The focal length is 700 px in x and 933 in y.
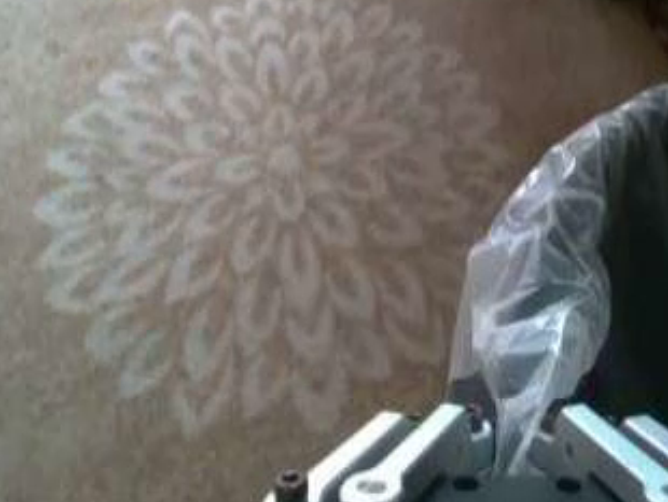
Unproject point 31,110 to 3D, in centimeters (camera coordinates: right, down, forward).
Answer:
(-31.8, -11.6, 81.7)

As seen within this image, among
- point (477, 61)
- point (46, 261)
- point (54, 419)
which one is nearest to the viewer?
point (54, 419)

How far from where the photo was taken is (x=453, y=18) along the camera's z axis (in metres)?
0.88

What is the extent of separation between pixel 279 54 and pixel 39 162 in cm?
26.4

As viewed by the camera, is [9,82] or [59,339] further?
[9,82]

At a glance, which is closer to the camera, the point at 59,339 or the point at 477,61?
the point at 59,339

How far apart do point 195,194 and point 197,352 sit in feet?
0.47

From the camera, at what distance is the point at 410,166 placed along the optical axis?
75.6 cm

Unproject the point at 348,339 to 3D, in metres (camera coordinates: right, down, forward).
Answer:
(0.016, 0.059, 0.656)

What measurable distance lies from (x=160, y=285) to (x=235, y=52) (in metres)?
0.26

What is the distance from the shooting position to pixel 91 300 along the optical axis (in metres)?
0.69

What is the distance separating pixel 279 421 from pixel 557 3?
0.56 m

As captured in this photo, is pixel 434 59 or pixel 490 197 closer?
pixel 490 197

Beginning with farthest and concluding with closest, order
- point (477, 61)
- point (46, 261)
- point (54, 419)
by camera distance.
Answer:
point (477, 61) > point (46, 261) > point (54, 419)

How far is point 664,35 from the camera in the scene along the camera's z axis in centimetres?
84.5

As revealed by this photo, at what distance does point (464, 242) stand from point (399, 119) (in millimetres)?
150

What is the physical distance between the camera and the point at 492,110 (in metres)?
0.79

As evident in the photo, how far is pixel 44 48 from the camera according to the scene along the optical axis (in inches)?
34.14

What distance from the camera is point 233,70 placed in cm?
84.2

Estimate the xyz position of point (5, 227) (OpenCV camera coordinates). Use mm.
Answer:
(-307, -20, 739)

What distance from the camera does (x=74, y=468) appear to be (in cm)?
61.4

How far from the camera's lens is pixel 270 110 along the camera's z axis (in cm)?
80.4

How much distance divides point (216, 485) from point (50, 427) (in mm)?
144
